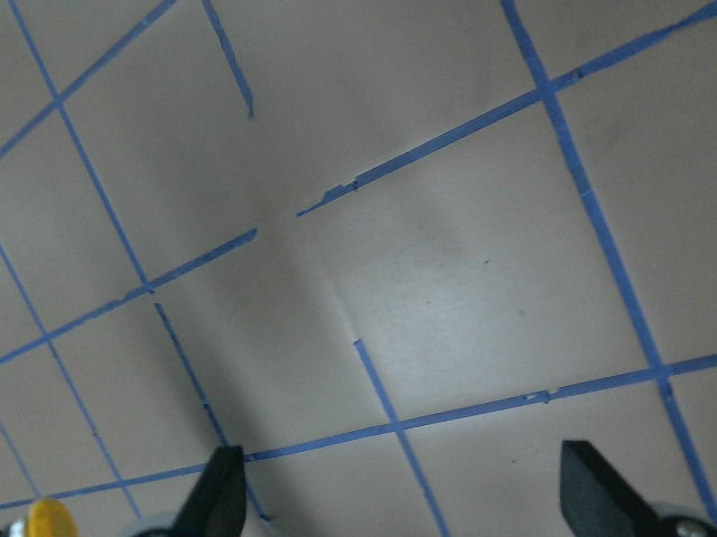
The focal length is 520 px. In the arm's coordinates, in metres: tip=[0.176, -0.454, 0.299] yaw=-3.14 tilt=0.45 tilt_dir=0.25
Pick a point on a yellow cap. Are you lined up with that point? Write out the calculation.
Yellow cap: at (50, 517)
Spot straight below the gripper: (533, 262)
Error right in the image ≈ -0.226 m
Error up in the image ≈ -0.111 m
Image right, in the arm's axes = (cos(yaw), sin(yaw)) = (cos(-3.14), sin(-3.14)) = (-1.000, -0.002)
Image up, in the arm's axes = (-sin(yaw), cos(yaw)) = (0.002, -1.000)
Move = error right × image right + error up × image up = -0.226 × (-1.000, -0.002) + (-0.111) × (0.002, -1.000) = (0.226, 0.111) m
Goal = tip + move = (0.176, -0.454) + (0.226, 0.111) = (0.402, -0.343) m
Length of the move = √(0.226² + 0.111²) = 0.252 m
Lined up (within 0.02 m)? 0.252 ≥ 0.02, so no
